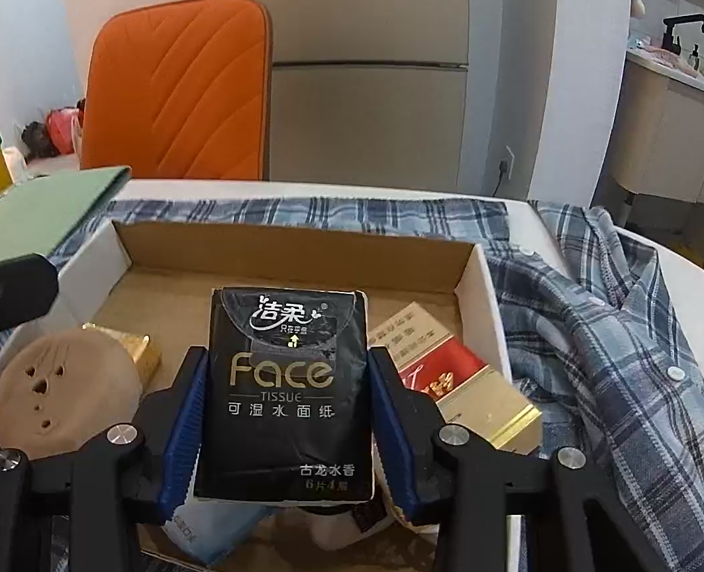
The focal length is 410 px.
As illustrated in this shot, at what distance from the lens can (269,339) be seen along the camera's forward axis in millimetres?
114

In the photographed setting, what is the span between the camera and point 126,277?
0.828ft

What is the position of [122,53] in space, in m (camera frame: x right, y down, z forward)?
(-0.287, -0.298, 0.399)

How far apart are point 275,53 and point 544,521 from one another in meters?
0.968

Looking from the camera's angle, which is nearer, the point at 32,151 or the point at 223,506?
the point at 223,506

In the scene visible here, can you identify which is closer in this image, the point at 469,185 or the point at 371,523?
the point at 371,523

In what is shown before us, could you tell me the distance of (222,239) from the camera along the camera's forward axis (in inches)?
9.53

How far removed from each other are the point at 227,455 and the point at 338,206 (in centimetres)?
25.7

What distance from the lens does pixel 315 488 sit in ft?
0.318

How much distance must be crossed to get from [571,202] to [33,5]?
3465 millimetres

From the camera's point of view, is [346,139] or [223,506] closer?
[223,506]

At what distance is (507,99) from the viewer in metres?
1.205

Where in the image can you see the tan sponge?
[64,394]

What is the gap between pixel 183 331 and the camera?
0.224 meters

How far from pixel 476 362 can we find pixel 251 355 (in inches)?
3.29

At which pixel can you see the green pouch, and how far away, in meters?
(38,219), 0.113 meters

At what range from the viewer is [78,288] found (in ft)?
0.689

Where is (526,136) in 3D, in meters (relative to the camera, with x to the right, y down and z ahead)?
(0.536, -0.427, 1.077)

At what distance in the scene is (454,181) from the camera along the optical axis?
3.349ft

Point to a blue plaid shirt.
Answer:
[614,335]

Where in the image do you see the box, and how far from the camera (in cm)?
[289, 245], 24.0 cm
